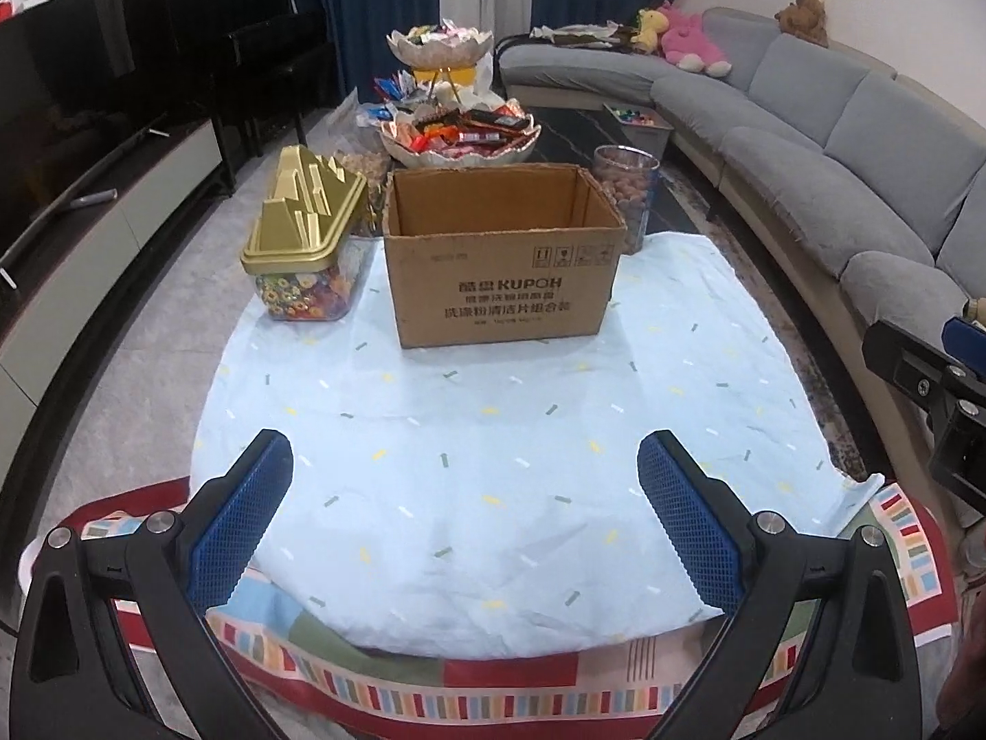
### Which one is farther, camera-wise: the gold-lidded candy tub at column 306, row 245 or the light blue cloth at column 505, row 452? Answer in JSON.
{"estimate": "gold-lidded candy tub"}

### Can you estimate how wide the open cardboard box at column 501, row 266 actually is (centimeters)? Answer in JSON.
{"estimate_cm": 23.4}

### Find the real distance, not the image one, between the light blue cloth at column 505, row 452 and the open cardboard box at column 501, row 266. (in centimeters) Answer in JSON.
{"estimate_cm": 17.6}

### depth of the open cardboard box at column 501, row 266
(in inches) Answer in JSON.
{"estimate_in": 15.8}

